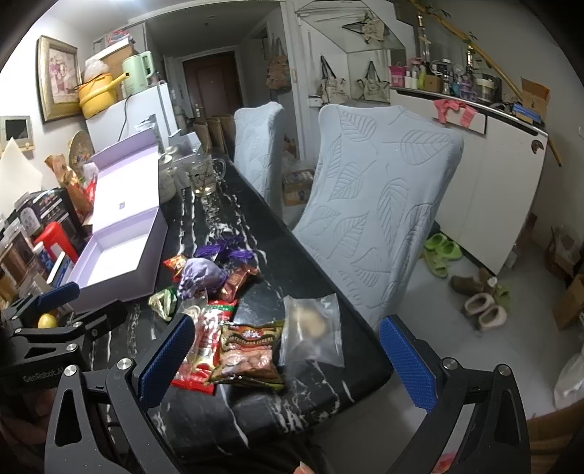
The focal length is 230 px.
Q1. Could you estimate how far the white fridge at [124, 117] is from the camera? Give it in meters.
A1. 0.794 m

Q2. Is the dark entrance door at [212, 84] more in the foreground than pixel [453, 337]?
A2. nope

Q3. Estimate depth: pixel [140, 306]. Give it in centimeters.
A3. 31.0 cm

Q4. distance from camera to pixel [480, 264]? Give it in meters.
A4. 1.110 m

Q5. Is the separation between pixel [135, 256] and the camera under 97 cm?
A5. yep

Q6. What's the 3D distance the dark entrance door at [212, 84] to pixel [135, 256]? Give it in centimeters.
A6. 385.7 cm

